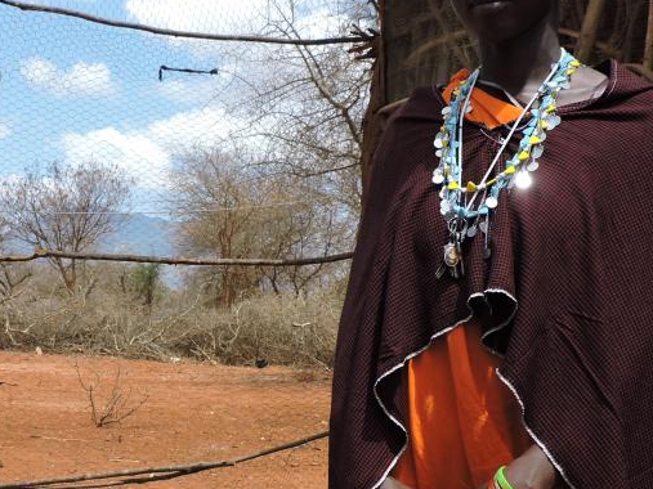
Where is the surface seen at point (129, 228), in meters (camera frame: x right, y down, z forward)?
(-4.89, -0.40, 24.76)

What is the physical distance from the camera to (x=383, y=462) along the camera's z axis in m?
1.57

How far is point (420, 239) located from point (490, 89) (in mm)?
297

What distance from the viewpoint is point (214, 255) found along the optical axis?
71.8 feet

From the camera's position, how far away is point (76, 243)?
19.5m

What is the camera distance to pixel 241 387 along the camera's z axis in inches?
538

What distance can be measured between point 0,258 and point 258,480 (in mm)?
4392

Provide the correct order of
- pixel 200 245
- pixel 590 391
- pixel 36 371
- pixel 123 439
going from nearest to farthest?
pixel 590 391
pixel 123 439
pixel 36 371
pixel 200 245

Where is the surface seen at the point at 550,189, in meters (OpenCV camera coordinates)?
(0.34, -0.08, 1.64)

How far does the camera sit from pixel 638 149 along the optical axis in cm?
168

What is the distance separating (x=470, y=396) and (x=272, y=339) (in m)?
15.8

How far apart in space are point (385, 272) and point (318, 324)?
49.1 feet

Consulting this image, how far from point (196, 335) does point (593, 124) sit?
16791 mm

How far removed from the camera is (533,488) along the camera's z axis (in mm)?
1452

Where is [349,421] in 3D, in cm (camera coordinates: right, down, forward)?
(4, 28, 163)

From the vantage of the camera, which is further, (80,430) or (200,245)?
(200,245)

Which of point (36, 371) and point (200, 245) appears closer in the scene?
point (36, 371)

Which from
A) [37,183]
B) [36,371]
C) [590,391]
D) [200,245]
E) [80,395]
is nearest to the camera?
[590,391]

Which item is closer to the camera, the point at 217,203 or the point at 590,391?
the point at 590,391

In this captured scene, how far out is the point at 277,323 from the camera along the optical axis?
17445 millimetres

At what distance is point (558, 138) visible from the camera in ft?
5.53

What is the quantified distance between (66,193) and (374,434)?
18861mm

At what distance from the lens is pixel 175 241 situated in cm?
2380
